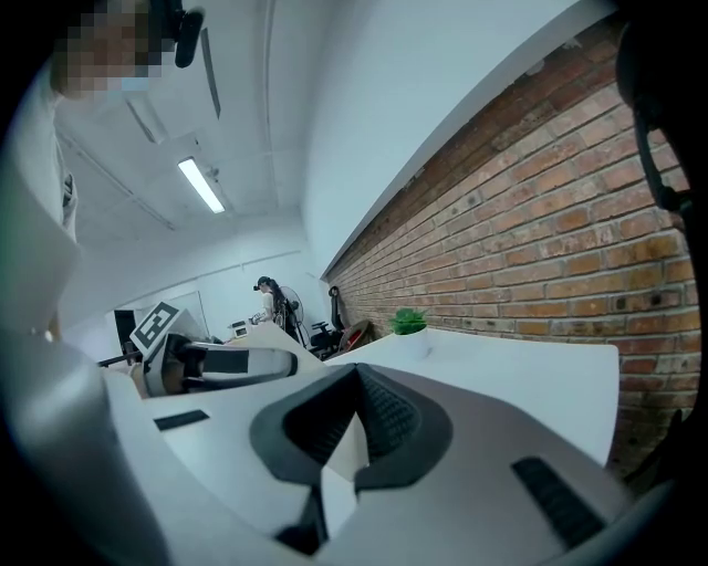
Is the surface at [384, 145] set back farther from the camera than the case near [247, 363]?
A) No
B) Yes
B)
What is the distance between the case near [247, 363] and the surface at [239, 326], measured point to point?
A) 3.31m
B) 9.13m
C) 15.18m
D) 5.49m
A)
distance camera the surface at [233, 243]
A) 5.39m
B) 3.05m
B)
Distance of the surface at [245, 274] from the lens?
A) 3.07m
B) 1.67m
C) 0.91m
A)
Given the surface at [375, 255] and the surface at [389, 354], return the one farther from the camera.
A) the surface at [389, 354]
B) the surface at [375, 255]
B)
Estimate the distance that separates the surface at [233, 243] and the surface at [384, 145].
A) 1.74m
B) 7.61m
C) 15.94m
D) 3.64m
D)
